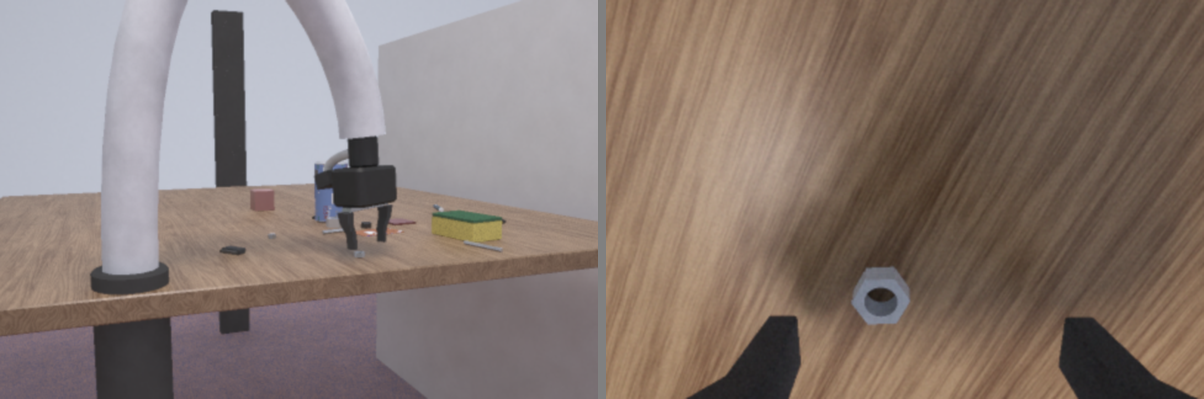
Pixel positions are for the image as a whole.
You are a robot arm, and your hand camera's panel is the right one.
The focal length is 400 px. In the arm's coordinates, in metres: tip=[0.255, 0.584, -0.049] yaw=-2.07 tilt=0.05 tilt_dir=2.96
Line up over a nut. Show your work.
Nut: at (881, 308)
Going straight down, the gripper lands at: (923, 305)
Error right in the picture ≈ -0.011 m
Error up in the picture ≈ 0.001 m
Picture right, in the arm's axes = (cos(yaw), sin(yaw)) = (cos(-2.07), sin(-2.07)) = (-0.479, -0.878)
Picture up, in the arm's axes = (-sin(yaw), cos(yaw)) = (0.878, -0.479)
Move = error right * picture right + error up * picture up = -0.011 * (-0.479, -0.878) + 0.001 * (0.878, -0.479) = (0.006, 0.009) m
Goal = tip + move = (0.255, 0.584) + (0.006, 0.009) = (0.261, 0.593) m
Distance to move = sqrt(0.006^2 + 0.009^2) = 0.011 m
Lined up already (within 0.02 m)? 0.011 < 0.02, so yes
